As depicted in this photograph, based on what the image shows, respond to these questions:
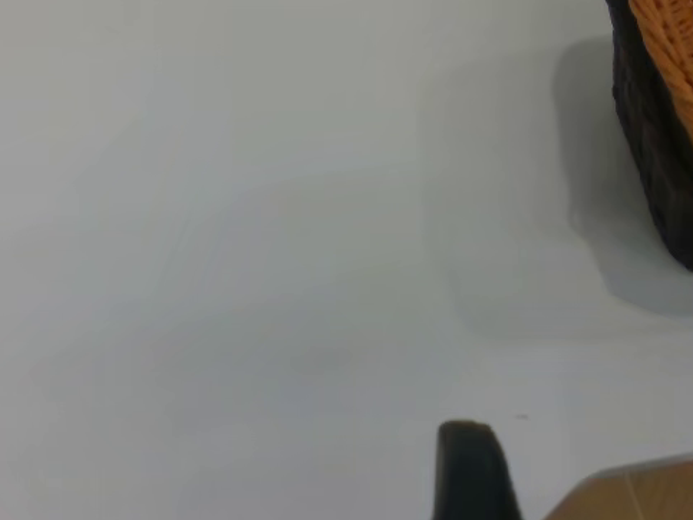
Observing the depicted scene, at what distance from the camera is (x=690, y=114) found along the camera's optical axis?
0.403 metres

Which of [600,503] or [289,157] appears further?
[600,503]

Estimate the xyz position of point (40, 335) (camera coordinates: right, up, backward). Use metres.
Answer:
(-0.180, -0.044, -0.516)

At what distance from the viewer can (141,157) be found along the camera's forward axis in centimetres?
57.3

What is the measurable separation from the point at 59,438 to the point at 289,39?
307 mm

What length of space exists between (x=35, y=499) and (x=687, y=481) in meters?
1.116

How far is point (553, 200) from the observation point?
54.8 centimetres

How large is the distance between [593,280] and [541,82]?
0.485 ft

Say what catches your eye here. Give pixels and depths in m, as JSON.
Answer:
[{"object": "black basket", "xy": [685, 184], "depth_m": 0.430}]

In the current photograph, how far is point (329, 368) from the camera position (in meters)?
0.501

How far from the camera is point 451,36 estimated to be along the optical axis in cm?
61.0

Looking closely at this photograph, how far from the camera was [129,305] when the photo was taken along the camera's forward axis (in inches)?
20.62

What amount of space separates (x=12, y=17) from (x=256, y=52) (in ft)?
0.587

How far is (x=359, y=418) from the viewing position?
487mm

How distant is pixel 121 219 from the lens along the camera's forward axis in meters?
0.552

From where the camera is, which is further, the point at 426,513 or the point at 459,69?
the point at 459,69

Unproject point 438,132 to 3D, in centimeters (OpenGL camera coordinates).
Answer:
(6.0, 8.3, -57.4)
